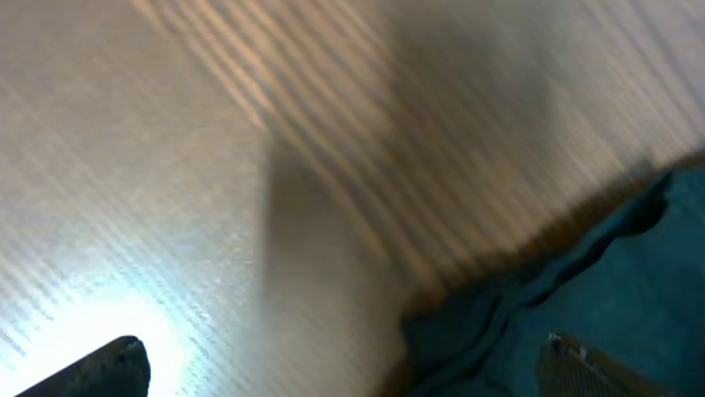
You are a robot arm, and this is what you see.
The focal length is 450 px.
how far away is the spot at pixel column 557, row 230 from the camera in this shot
25.1 centimetres
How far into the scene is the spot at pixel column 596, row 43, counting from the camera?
26.6 centimetres
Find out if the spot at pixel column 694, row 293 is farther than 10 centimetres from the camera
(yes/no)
yes
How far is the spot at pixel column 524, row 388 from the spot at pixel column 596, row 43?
19.9 centimetres
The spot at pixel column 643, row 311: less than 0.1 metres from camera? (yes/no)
no
